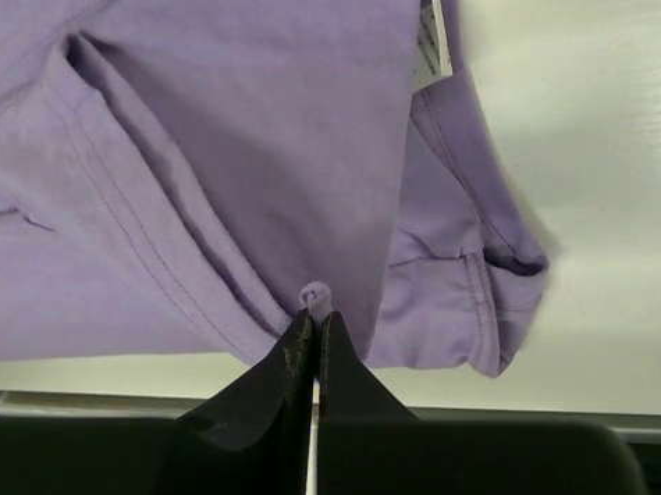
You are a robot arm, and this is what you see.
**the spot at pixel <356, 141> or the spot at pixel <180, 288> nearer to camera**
the spot at pixel <356, 141>

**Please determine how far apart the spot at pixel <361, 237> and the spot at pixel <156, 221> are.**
8.9 centimetres

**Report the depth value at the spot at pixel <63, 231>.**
26.4 centimetres

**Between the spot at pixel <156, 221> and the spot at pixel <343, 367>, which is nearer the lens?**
the spot at pixel <343, 367>

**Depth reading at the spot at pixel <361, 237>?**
22.0 centimetres

